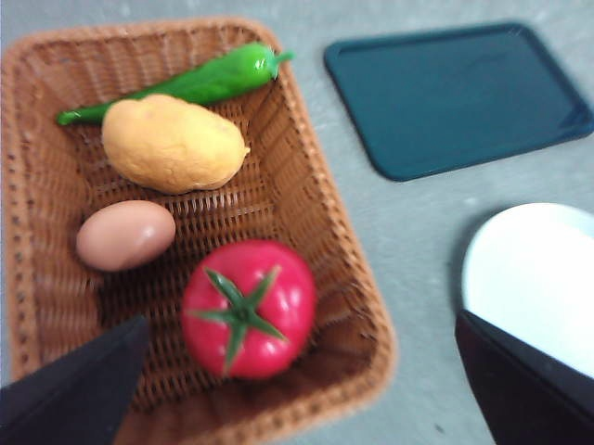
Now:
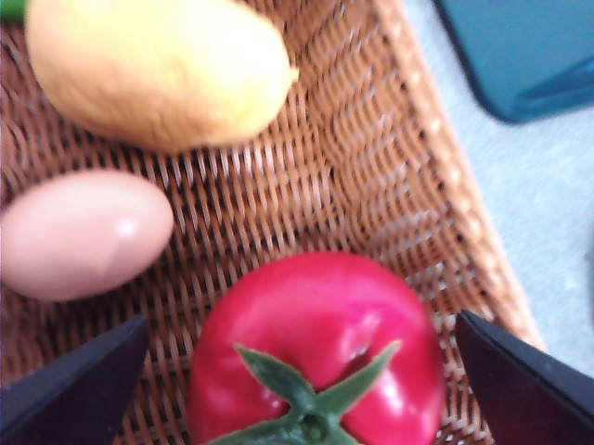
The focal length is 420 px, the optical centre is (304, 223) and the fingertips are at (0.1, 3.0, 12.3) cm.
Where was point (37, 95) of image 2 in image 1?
[104, 161]
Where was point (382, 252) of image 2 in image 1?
[302, 252]
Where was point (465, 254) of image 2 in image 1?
[338, 245]
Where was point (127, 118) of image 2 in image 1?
[154, 173]
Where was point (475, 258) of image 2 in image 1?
[342, 246]
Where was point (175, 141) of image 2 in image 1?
[179, 186]
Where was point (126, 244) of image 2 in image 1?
[148, 239]
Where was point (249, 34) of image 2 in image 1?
[220, 130]
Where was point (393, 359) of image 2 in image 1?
[279, 278]
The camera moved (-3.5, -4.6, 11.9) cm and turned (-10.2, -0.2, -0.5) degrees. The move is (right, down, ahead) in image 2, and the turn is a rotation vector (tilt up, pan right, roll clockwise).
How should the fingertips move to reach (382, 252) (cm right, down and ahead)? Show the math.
In image 1: (302, 252)
Lens distortion: small
Without the rotation = (302, 252) rotated by (10.2, 0.2, 0.5) degrees = (304, 177)
Shift in x = 304 - 382 = -78 px
Pixels from centre = 304 - 304 = 0 px
Depth = (focal length * move right - pixels from centre * move ahead) / shift = (420 * (-3.5) - 0 * 11.9) / (-78) = (-1470 - 0) / (-78) = -1470 / (-78) = 18.8 cm
Right of the camera = (x - centre x) * depth / focal length = (382 - 304) * 18.8 / 420 = 3.5 cm
Down from the camera = (y - centre y) * depth / focal length = (252 - 223) * 18.8 / 420 = 1.3 cm
Offset = (right, down, depth) - fingertips = (3.5, 1.3, 18.8) - (0.1, 3.0, 12.3) = (3.4, -1.7, 6.5) cm
Between the fingers? no
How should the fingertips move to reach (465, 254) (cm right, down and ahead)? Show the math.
In image 1: (338, 245)
Lens distortion: small
Without the rotation = (338, 245) rotated by (10.2, 0.2, 0.5) degrees = (340, 170)
Shift in x = 340 - 465 = -125 px
Pixels from centre = 340 - 304 = 36 px
Depth = (focal length * move right - pixels from centre * move ahead) / shift = (420 * (-3.5) - 36 * 11.9) / (-125) = (-1470 - 428.4) / (-125) = -1898.4 / (-125) = 15.2 cm
Right of the camera = (x - centre x) * depth / focal length = (465 - 304) * 15.2 / 420 = 5.8 cm
Down from the camera = (y - centre y) * depth / focal length = (254 - 223) * 15.2 / 420 = 1.1 cm
Offset = (right, down, depth) - fingertips = (5.8, 1.1, 15.2) - (0.1, 3.0, 12.3) = (5.7, -1.9, 2.9) cm
Between the fingers? no
